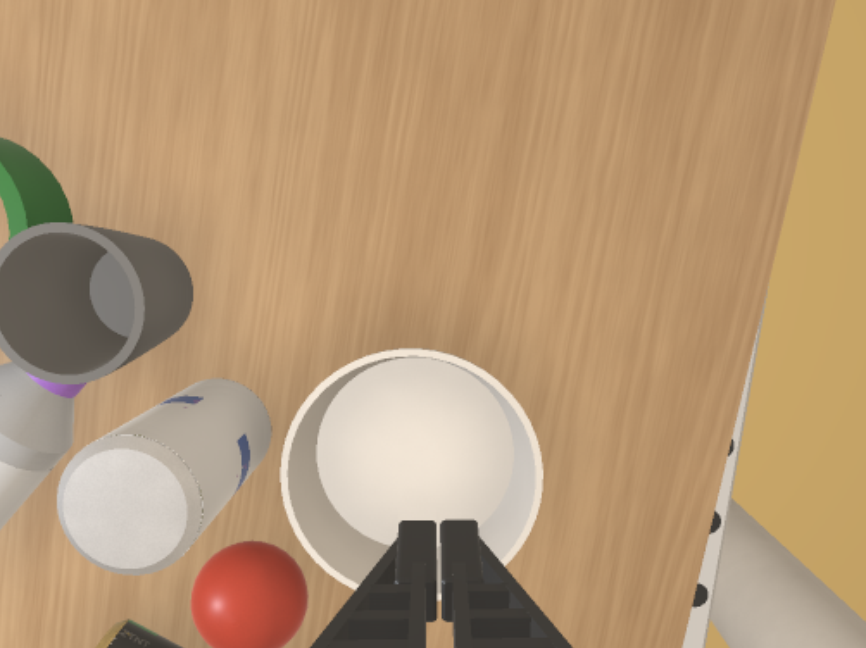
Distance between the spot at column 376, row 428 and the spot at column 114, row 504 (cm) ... 15.3 cm
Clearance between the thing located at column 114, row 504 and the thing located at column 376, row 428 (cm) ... 1.4 cm
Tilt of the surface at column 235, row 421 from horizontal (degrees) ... 90 deg
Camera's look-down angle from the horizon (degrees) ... 84 deg
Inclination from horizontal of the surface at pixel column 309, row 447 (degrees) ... 79 deg
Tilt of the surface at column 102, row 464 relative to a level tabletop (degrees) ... 0 deg
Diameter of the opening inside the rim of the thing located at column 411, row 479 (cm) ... 11.3 cm
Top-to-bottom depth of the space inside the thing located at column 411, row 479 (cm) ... 4.4 cm
